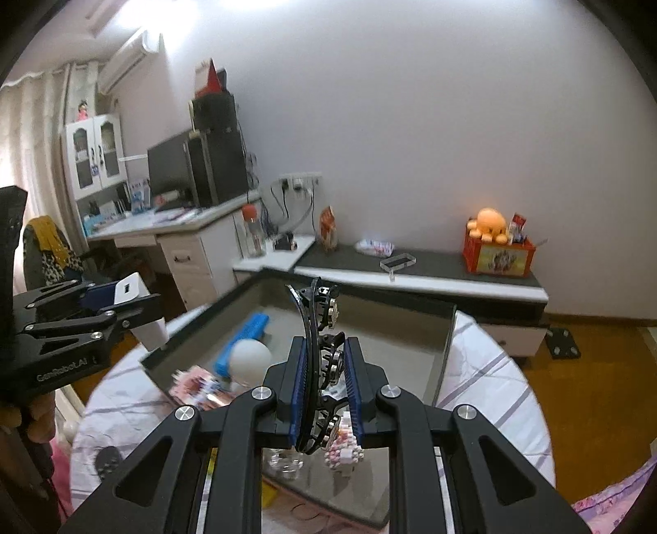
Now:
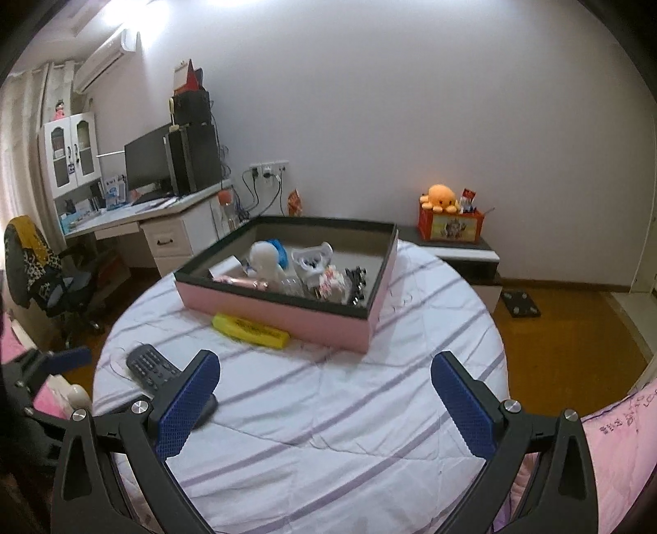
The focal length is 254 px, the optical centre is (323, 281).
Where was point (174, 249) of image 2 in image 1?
[192, 267]
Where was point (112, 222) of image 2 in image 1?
[131, 231]
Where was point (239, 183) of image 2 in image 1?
[267, 195]
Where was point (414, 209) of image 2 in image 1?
[459, 234]
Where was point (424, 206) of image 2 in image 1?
[472, 233]
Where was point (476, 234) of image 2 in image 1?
[526, 268]
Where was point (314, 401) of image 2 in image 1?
out of view
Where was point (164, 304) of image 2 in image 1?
[139, 388]
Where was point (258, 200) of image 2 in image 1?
[288, 215]
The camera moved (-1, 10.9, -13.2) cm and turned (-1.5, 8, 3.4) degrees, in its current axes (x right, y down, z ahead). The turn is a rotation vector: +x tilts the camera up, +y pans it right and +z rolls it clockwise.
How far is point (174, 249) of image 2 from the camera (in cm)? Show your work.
In image 1: (192, 267)
Lens distortion: too large to triangulate
Depth ≈ 109.5 cm
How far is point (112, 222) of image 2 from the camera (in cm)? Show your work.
In image 1: (131, 231)
Lens distortion: too large to triangulate
Depth ≈ 105.8 cm
